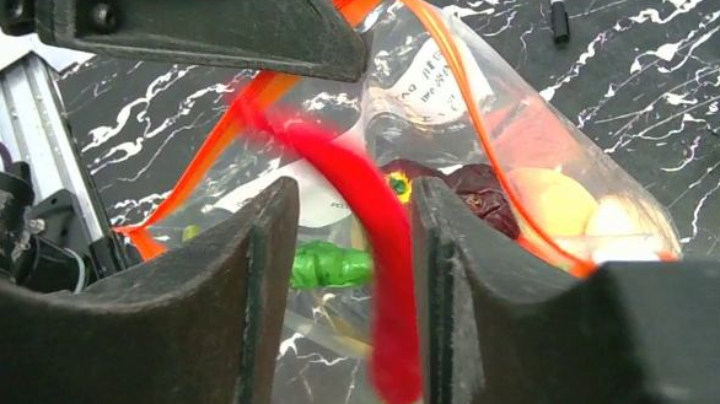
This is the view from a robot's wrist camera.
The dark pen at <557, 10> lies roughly 0.376 metres from the fingertips.
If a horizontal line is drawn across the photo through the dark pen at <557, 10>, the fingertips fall below it.
